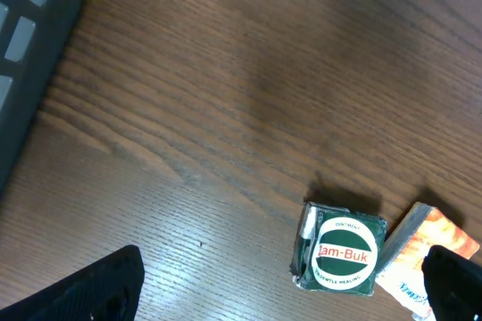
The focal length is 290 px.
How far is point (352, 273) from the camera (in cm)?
21.6
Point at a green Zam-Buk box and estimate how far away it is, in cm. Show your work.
Location: (338, 244)
Edge pixels: (296, 243), (377, 260)
Size in the image = sqrt((377 - 296)^2 + (260 - 243)^2) = 83 px
True size: about 6.2 cm
Depth = focal length * true size / size in the image = 290 * 6.2 / 83 = 21.7 cm
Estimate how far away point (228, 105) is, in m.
0.23
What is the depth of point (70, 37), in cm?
22.0
